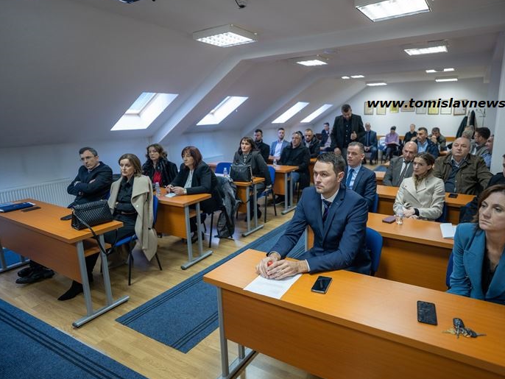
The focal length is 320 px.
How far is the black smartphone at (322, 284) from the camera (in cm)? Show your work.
Edge pixels: (326, 276), (317, 293)
Physical size across the line of sight: about 10.1 cm
Size in pixels = sqrt((326 - 317)^2 + (293 - 276)^2) = 19 px
Distance from the camera = focal length * physical size / size in pixels = 320 * 10.1 / 19 = 170.1 cm
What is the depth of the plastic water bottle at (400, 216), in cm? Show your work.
Edge pixels: (400, 205), (399, 224)
Physical size across the line of sight: about 18.6 cm
Size in pixels = sqrt((400 - 399)^2 + (224 - 205)^2) = 19 px
Distance from the camera = focal length * physical size / size in pixels = 320 * 18.6 / 19 = 313.3 cm
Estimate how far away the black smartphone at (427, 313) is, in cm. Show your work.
Edge pixels: (427, 301), (427, 324)
Physical size across the line of sight: about 10.3 cm
Size in pixels = 324 - 301 = 23 px
Distance from the camera = focal length * physical size / size in pixels = 320 * 10.3 / 23 = 143.3 cm
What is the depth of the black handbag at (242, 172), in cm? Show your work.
Edge pixels: (229, 174), (252, 174)
Physical size across the line of sight: about 32.9 cm
Size in pixels = 252 - 229 = 23 px
Distance from the camera = focal length * physical size / size in pixels = 320 * 32.9 / 23 = 457.7 cm
